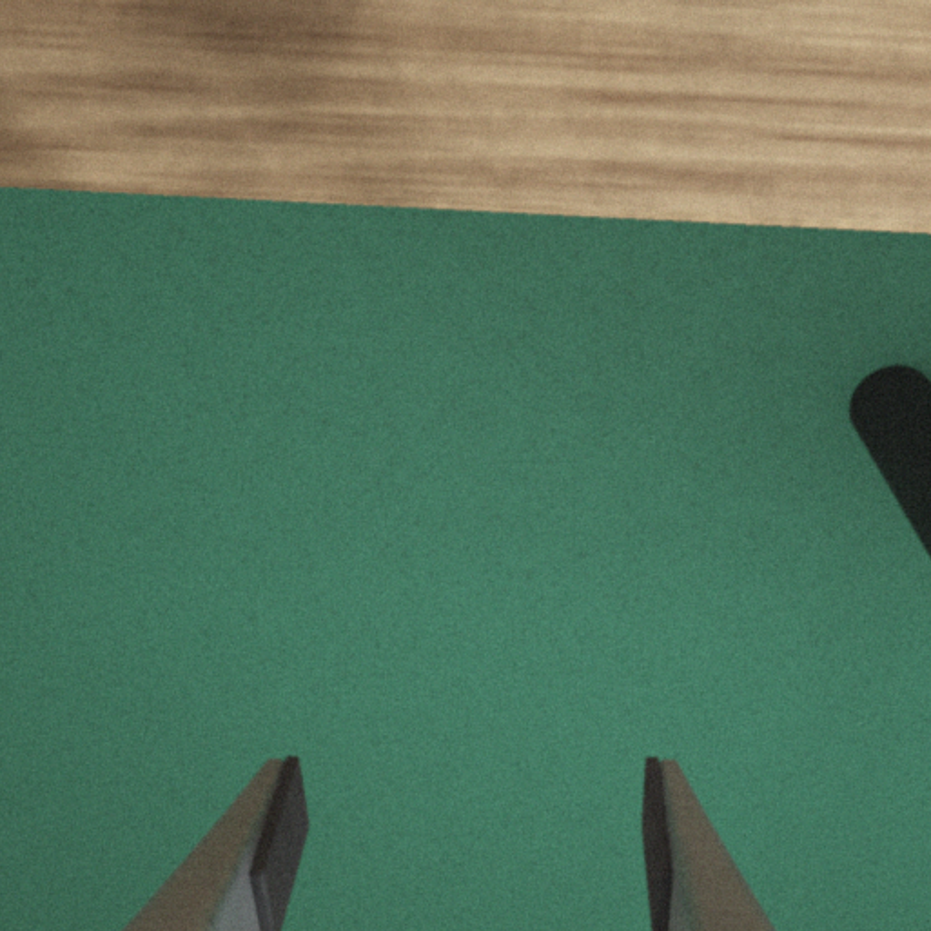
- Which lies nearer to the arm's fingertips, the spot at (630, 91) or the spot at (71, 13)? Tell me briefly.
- Go with the spot at (630, 91).
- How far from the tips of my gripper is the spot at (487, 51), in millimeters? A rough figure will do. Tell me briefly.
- About 111 mm straight-line.
